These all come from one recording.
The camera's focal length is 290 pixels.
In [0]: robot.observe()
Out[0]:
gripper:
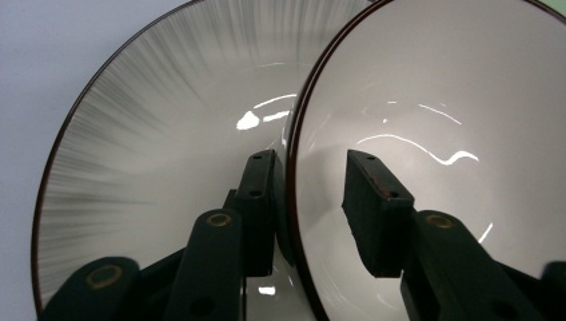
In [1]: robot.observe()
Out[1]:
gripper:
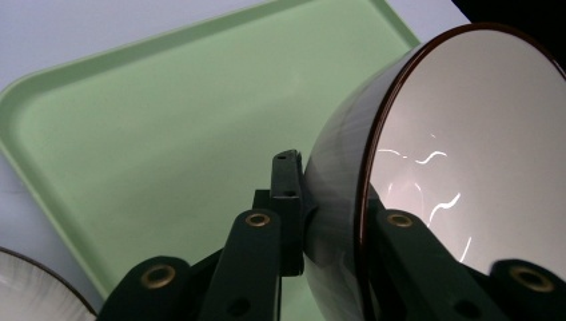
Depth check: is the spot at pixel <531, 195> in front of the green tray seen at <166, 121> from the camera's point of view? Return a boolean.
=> true
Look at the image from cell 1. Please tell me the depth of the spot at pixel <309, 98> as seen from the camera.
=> Estimated at 26.0 centimeters.
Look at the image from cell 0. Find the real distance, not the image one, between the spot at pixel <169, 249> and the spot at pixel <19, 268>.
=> My estimate is 5.2 centimeters.
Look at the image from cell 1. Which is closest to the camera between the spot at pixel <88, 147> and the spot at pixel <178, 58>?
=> That would be the spot at pixel <88, 147>.
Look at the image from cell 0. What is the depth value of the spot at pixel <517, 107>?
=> It's about 10.9 centimeters away.
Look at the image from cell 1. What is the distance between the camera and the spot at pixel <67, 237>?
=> 15.1 centimeters, roughly.
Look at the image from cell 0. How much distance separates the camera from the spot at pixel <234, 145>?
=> Roughly 12.5 centimeters from the viewpoint.
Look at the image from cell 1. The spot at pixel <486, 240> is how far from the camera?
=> I'd say 15.7 centimeters.
